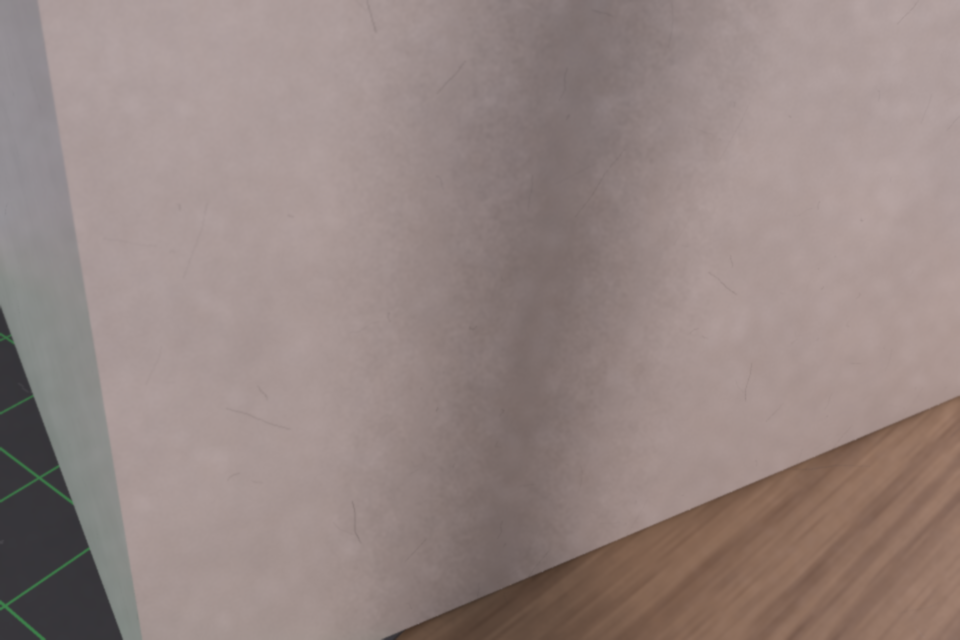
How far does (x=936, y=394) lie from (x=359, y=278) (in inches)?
12.00

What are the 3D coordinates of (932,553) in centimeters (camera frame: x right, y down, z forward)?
(16.6, 8.6, 37.2)

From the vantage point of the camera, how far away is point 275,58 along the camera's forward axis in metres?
0.19

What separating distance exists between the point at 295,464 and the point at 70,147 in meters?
0.10

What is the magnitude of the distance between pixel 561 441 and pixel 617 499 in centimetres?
4.8

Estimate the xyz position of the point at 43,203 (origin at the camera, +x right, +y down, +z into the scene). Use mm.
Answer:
(-96, -26, 225)

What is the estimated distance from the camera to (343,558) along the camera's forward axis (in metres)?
0.29

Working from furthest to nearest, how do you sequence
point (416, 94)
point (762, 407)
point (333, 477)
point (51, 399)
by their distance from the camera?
point (762, 407)
point (51, 399)
point (333, 477)
point (416, 94)

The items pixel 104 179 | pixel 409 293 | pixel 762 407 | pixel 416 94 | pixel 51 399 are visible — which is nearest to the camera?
pixel 104 179

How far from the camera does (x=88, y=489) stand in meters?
0.29

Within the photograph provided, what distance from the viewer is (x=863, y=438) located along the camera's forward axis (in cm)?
42.3

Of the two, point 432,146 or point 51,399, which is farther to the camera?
point 51,399

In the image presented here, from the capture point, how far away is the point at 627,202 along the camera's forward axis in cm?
26.8

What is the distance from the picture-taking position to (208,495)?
247mm

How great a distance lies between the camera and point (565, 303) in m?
0.28

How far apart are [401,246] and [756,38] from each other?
107 millimetres

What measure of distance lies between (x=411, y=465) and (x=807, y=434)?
18.5 centimetres

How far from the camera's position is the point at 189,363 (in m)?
0.22

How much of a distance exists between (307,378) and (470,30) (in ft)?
0.29

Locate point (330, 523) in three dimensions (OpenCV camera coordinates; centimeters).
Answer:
(-4.1, 5.5, 27.6)

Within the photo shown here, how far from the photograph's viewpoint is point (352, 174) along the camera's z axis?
218 mm

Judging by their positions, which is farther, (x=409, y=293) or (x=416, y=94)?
(x=409, y=293)

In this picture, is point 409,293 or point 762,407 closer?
point 409,293
